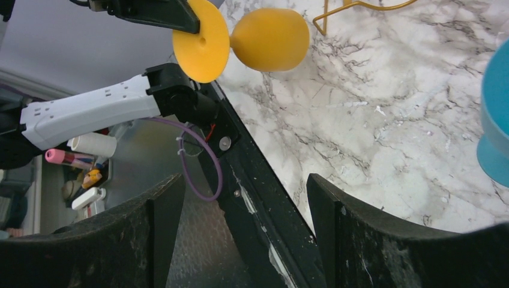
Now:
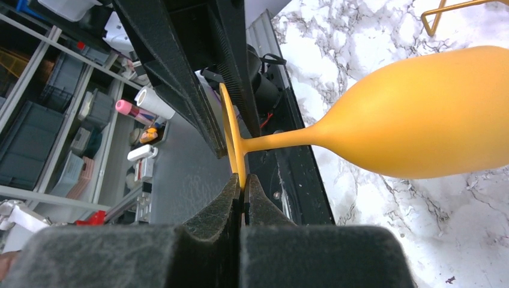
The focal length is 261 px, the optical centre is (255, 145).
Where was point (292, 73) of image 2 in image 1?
[223, 85]
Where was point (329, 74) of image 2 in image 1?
[256, 80]
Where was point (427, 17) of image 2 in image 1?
[317, 22]
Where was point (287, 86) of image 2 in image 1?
[222, 97]
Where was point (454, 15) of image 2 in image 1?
[335, 17]
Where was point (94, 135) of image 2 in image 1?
[16, 201]
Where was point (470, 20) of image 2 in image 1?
[347, 19]
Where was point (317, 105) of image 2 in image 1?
[252, 107]
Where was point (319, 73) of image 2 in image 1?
[247, 80]
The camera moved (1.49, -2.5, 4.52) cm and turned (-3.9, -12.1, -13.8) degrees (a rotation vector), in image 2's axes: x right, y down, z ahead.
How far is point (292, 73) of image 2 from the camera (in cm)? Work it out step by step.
In image 1: (223, 85)
Lens distortion: small
Without the rotation = (223, 85) rotated by (3.9, 12.1, 13.8) degrees = (296, 67)
Shift in y = 67 - 73 = -6 px, too small to triangulate
Depth ~ 49.9 cm
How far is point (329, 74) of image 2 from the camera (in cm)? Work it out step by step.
In image 1: (256, 80)
Lens distortion: small
Without the rotation = (256, 80) rotated by (3.9, 12.1, 13.8) degrees = (331, 68)
Shift in y = 68 - 74 = -6 px, too small to triangulate
Depth ~ 43.1 cm
